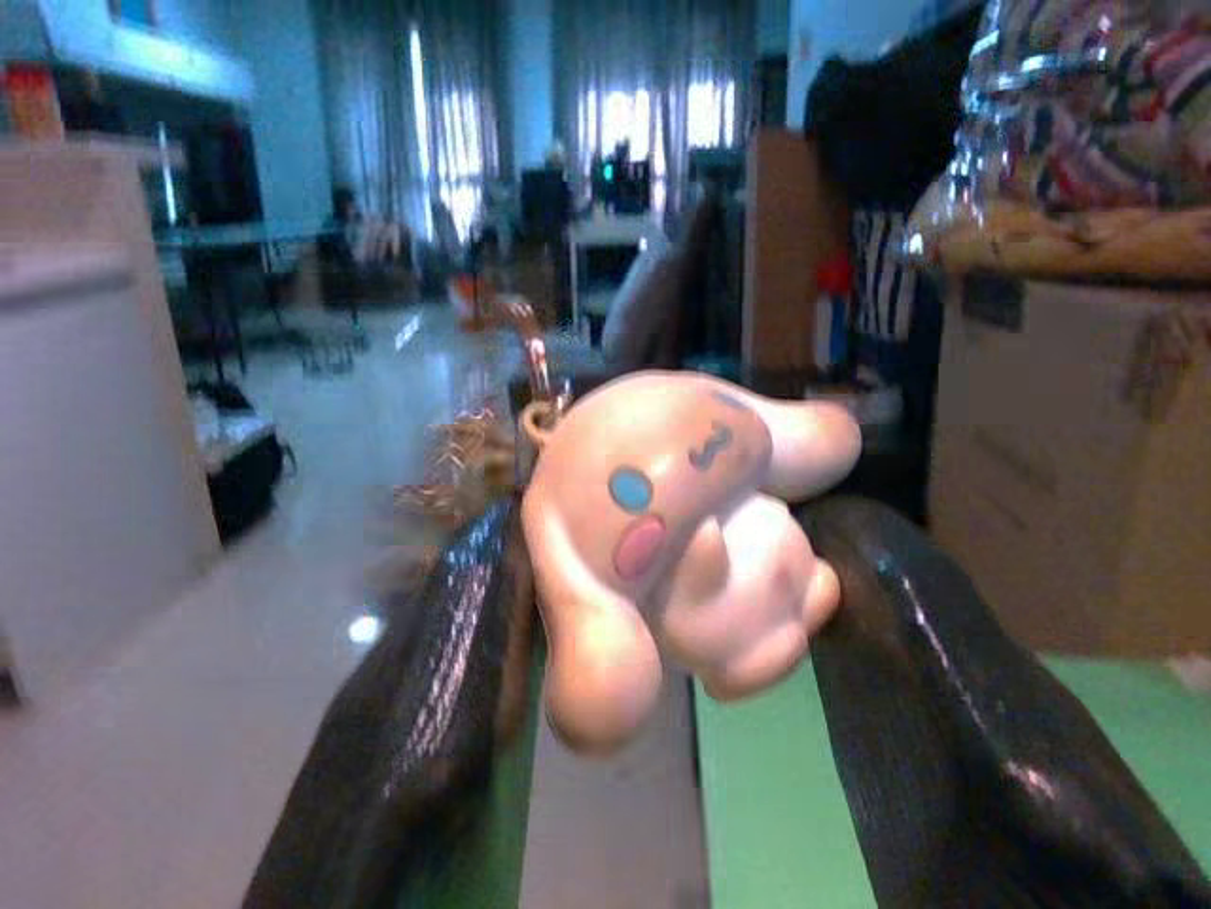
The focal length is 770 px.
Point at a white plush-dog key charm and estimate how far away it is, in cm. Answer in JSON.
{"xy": [666, 540], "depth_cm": 8.0}
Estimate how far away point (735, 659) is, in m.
0.083
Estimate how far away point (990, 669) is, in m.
0.064
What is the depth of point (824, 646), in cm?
9.0
